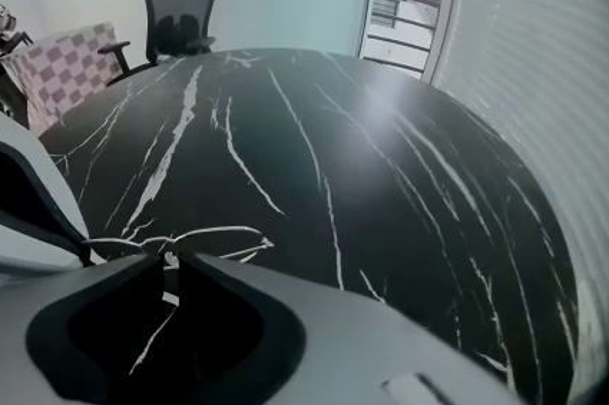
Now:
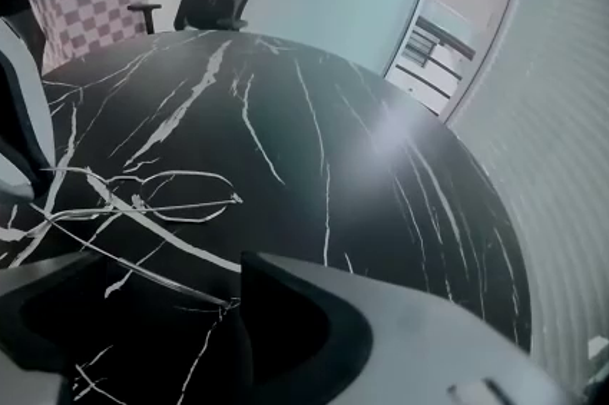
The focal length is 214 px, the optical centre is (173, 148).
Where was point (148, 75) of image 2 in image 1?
[127, 126]
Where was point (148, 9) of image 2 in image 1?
[118, 48]
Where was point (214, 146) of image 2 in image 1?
[206, 191]
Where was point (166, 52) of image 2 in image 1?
[141, 96]
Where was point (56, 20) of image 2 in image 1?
[32, 80]
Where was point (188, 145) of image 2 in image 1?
[181, 194]
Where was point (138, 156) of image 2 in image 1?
[133, 222]
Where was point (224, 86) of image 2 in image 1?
[204, 119]
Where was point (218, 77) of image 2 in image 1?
[196, 111]
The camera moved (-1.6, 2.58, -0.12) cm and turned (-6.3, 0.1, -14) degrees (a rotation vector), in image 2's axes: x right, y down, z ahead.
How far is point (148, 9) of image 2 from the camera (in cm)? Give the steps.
Match in image 1: (118, 48)
Lens distortion: too large to triangulate
Estimated depth ≈ 116.6 cm
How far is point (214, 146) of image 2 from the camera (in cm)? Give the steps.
Match in image 1: (206, 191)
Lens distortion: small
With the camera's turn undone = (206, 191) rotated by (6.3, -0.1, 14) degrees = (197, 174)
Disparity in y = 174 − 146 = 28 px
Pixels from centre = 174 − 148 = 26 px
Depth = (focal length × move down − pixels from centre × move ahead) ÷ disparity = (214 × 2.58 − 26 × (-0.12)) ÷ 28 = (552.12 − (-3.12)) ÷ 28 = 555.24 ÷ 28 = 19.8 cm
